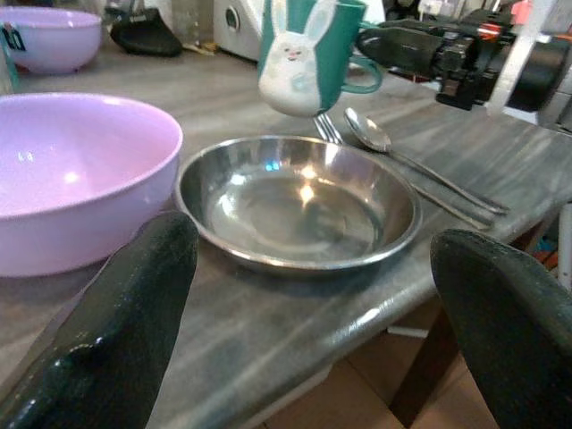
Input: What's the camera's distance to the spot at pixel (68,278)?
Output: 19.2 centimeters
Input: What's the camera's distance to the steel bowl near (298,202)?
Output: 27.0 centimeters
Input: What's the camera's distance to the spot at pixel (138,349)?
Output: 6.5 centimeters
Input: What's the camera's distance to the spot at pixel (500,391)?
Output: 7.3 centimeters
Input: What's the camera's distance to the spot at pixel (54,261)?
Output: 16.3 centimeters
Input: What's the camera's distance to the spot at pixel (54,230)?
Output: 14.7 centimeters
